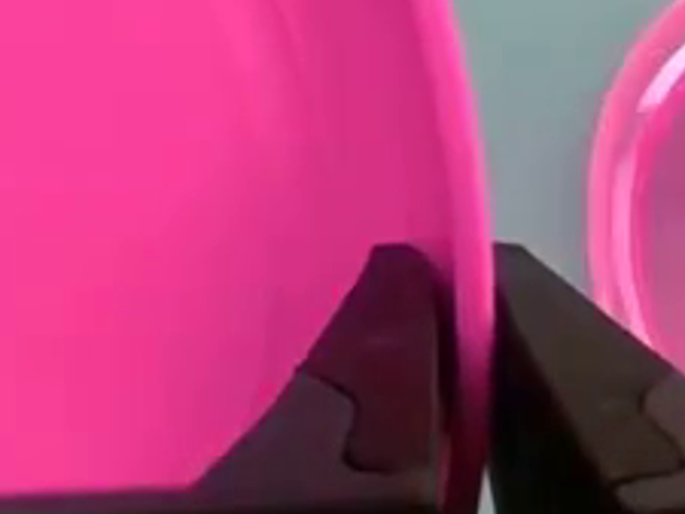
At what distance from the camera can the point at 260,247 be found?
122mm

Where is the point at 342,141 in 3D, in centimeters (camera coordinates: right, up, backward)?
(0.0, 1.3, -11.4)

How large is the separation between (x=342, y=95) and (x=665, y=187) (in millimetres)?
161

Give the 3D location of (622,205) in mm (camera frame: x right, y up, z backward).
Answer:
(70, 13, -246)

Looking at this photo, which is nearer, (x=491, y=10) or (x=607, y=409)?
(x=607, y=409)

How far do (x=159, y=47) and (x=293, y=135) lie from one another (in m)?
0.02

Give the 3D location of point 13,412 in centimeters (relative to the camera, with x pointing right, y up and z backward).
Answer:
(-4.4, -2.0, -13.6)

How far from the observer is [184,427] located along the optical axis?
0.13 meters

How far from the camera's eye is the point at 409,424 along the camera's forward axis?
70 millimetres

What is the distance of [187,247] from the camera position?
126mm

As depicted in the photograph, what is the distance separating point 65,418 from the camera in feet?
0.44

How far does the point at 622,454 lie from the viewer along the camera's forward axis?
6.6cm

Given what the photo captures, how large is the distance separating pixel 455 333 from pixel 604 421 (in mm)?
21

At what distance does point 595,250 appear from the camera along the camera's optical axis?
0.24 meters

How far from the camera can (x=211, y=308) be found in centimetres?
12.5

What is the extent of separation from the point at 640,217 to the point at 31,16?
0.17m

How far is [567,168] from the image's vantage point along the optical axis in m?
0.24

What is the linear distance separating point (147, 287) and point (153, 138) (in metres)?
0.02

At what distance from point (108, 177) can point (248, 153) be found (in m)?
0.02
